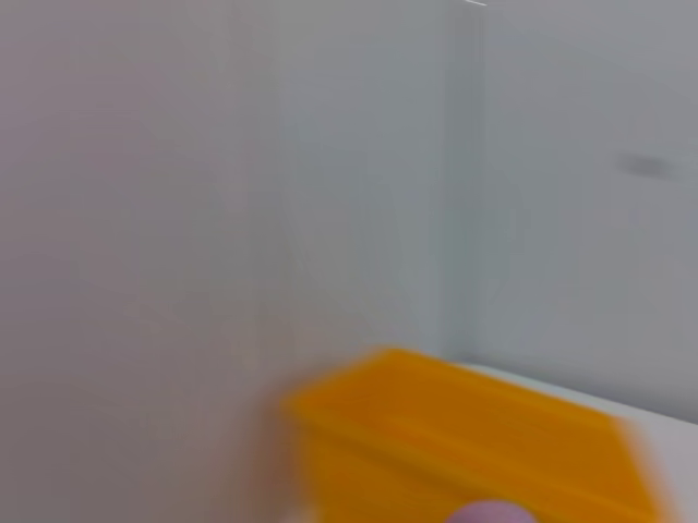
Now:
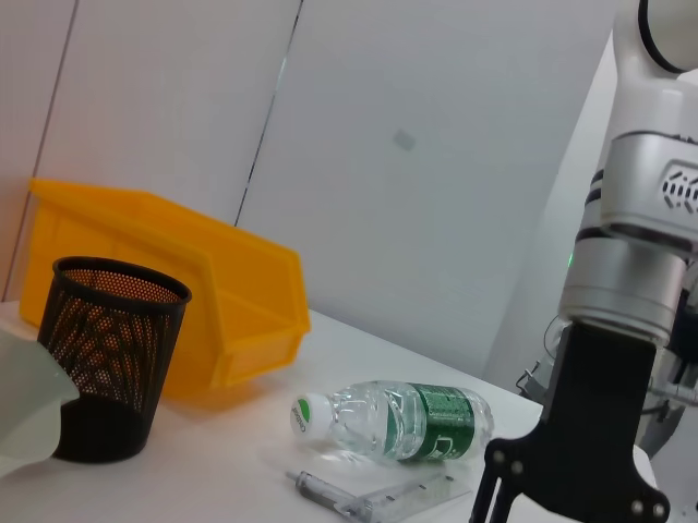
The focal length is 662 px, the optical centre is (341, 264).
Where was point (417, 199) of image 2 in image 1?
[526, 168]
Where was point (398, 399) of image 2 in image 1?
out of view
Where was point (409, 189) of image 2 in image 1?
[514, 157]
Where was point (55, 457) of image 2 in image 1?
out of view
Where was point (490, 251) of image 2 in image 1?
[630, 212]
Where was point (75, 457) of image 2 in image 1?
out of view
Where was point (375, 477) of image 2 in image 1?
out of view
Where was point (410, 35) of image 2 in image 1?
out of view
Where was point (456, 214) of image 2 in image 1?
[579, 176]
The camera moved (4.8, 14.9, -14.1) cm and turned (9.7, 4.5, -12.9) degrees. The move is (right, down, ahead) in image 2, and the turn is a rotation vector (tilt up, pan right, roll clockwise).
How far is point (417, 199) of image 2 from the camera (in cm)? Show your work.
Match in image 1: (526, 168)
Lens distortion: small
Corrected for the turn = (526, 168) rotated by (-9.7, -4.5, 12.9) degrees = (474, 317)
Disparity in y = 317 - 199 = 118 px
Pixels from centre = 317 - 264 = 53 px
Depth = (focal length * move down - pixels from centre * move ahead) / disparity = (662 * 14.9 - 53 * (-14.1)) / 118 = (9863.8 - (-747.3)) / 118 = 10611.1 / 118 = 89.9 cm
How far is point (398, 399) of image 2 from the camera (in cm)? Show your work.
Match in image 1: out of view, so can't triangulate
Estimated depth ~ 51.0 cm
